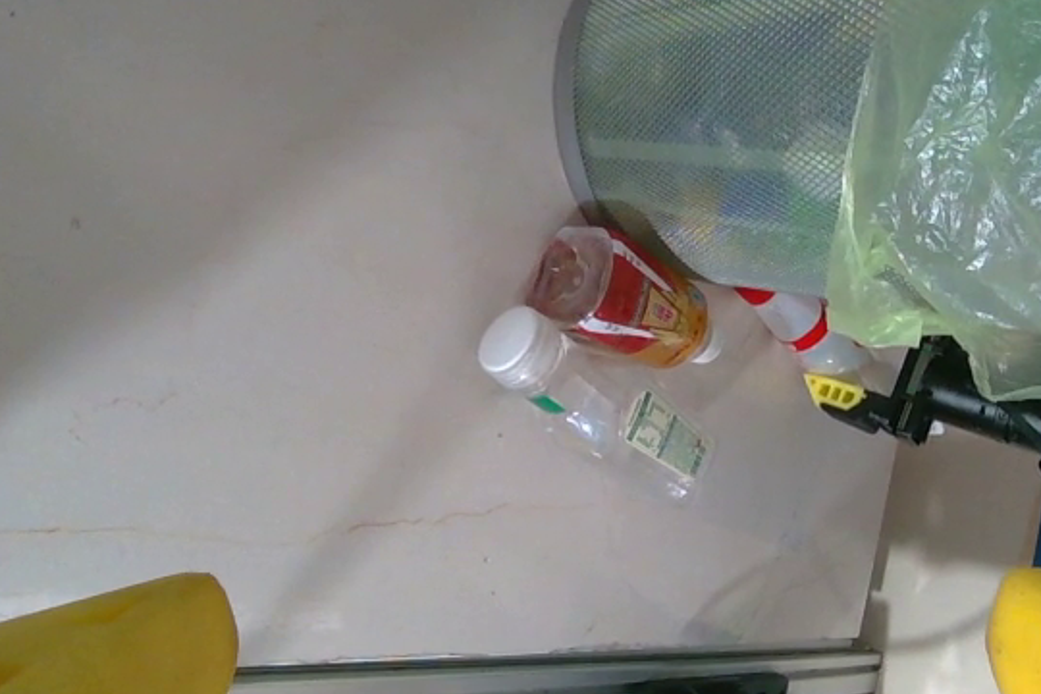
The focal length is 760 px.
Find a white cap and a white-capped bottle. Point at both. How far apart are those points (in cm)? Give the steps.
White cap: at (521, 344), depth: about 37.1 cm
White-capped bottle: at (602, 407), depth: about 40.5 cm
Gap across the image: about 5.3 cm
Depth gap = 40.5 - 37.1 = 3.4 cm
Total distance = sqrt(gap across the image^2 + depth gap^2) = sqrt(5.3^2 + 3.4^2) = 6.3 cm
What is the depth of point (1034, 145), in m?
0.226
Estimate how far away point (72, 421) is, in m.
0.277
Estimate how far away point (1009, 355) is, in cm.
30.9
